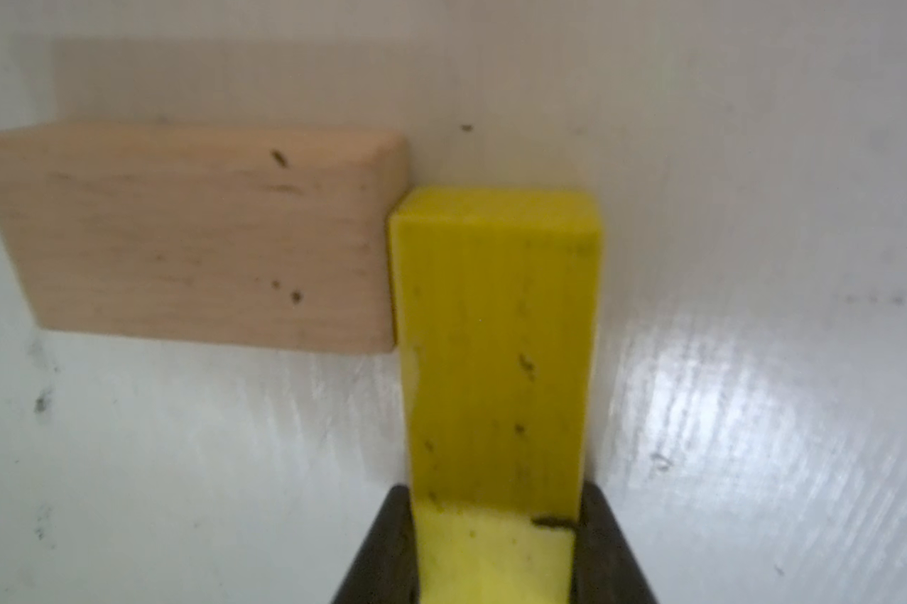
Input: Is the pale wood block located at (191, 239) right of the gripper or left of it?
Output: left
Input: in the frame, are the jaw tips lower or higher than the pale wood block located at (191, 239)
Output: lower
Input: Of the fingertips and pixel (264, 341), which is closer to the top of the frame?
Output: pixel (264, 341)
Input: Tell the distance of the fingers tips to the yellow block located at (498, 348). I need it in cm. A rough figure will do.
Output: 5
